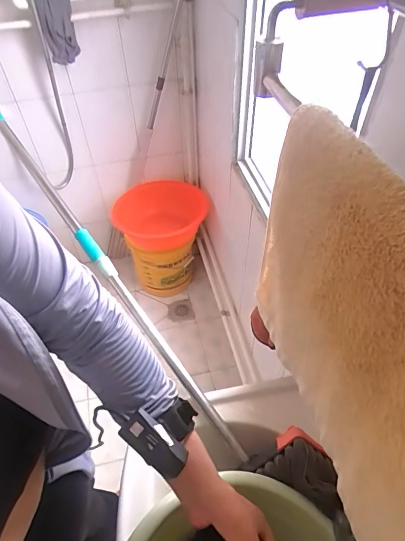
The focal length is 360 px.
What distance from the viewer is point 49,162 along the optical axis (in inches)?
54.66

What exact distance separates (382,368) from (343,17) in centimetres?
28.5

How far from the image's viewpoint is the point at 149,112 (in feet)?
4.269

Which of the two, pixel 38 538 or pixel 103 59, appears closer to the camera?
pixel 38 538

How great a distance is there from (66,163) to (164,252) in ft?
1.690

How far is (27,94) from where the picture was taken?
121.1cm

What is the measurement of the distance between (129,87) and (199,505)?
4.124 ft

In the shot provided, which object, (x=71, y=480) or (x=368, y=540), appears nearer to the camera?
(x=368, y=540)

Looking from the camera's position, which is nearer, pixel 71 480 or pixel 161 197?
pixel 71 480

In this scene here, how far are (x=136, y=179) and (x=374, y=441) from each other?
1.413 meters

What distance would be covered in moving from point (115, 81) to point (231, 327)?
0.969m

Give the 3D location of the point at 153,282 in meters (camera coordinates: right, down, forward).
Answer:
(-0.223, 0.055, 1.648)

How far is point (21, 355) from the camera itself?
0.245 meters

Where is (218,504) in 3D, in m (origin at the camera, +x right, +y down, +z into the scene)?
(0.017, 0.257, 0.399)

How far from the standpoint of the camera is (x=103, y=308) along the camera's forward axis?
37.5 centimetres

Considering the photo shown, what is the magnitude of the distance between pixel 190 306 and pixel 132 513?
44.91 inches

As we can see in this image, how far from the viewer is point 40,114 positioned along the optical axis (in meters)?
1.263

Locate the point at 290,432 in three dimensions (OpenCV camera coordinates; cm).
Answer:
(12.5, 22.8, 51.7)

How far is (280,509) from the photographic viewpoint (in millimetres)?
512

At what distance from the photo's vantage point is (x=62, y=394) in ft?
0.906

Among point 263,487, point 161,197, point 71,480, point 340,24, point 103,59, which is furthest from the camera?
point 161,197

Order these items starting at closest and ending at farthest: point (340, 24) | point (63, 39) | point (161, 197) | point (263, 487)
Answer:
point (340, 24)
point (263, 487)
point (63, 39)
point (161, 197)

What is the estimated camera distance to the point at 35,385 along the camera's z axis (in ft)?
0.844
